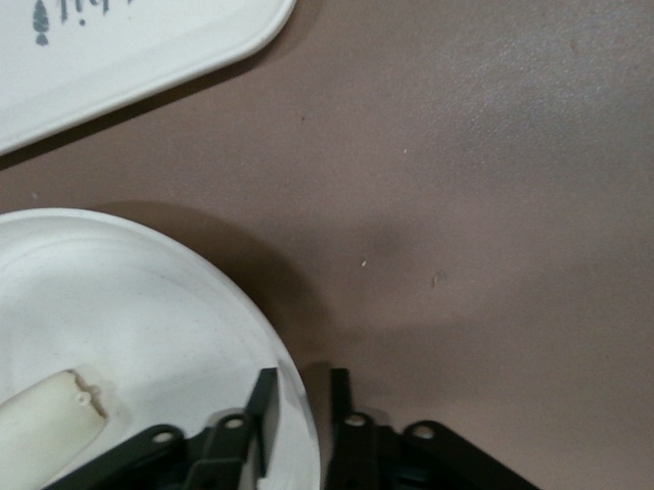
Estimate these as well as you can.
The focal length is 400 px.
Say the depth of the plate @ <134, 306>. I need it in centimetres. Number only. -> 17.2
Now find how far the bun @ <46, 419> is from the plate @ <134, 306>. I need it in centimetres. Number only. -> 6.8
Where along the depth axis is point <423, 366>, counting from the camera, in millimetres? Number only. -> 170
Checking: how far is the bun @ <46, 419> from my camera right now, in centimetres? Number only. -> 17.8
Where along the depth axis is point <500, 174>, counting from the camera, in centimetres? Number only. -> 15.2
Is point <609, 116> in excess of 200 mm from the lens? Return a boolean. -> false
